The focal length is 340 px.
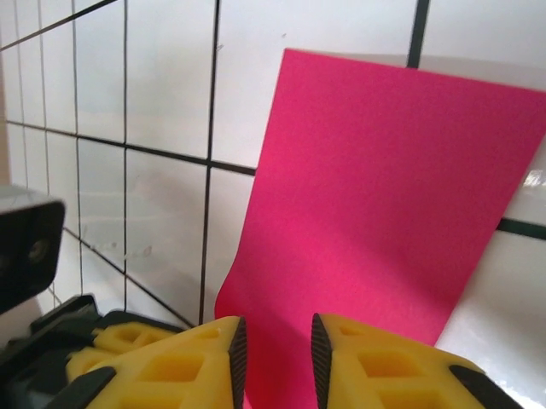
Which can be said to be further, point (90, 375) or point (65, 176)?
point (65, 176)

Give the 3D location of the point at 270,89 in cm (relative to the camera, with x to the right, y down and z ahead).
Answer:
(-0.1, -5.1, 14.3)

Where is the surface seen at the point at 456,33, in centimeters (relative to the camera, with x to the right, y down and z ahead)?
(5.2, -4.9, 9.4)

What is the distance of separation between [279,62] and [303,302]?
0.101m

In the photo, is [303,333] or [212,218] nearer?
[303,333]

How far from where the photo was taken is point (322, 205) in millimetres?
131

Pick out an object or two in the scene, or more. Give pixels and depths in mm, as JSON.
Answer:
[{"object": "paper", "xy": [384, 197], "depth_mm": 114}]

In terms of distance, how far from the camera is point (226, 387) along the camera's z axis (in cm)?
7.0

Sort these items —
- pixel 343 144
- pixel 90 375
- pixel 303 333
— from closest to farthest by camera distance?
pixel 90 375 → pixel 343 144 → pixel 303 333

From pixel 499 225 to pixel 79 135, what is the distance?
325mm

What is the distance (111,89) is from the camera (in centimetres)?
24.9

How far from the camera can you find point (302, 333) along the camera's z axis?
14.4 centimetres

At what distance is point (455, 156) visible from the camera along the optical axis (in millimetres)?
98

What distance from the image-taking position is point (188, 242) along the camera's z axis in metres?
0.198

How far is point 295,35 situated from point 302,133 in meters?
0.038

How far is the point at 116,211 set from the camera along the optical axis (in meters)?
0.264

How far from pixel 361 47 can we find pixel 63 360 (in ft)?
0.521

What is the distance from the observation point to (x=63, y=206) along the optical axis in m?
0.142
